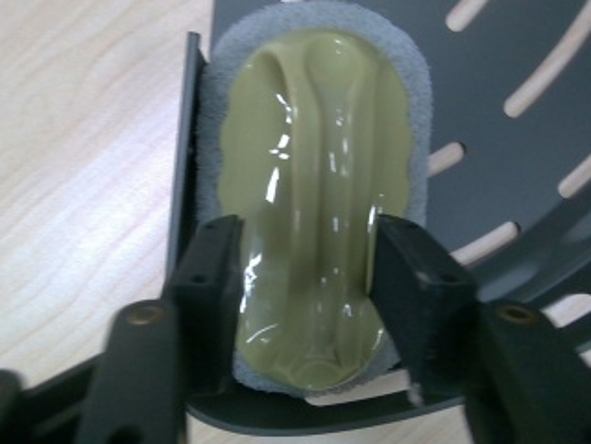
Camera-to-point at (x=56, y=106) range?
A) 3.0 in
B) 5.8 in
B) 5.8 in
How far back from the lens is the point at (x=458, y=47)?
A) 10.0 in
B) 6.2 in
B) 6.2 in
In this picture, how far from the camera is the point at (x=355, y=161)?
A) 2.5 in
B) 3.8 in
B) 3.8 in
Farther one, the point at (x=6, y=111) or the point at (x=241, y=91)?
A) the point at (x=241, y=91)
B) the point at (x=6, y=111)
B) the point at (x=6, y=111)
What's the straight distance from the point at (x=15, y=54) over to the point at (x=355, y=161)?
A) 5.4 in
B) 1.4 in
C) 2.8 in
A) 5.4 in
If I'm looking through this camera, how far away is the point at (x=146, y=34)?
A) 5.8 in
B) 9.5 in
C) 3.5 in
A) 5.8 in
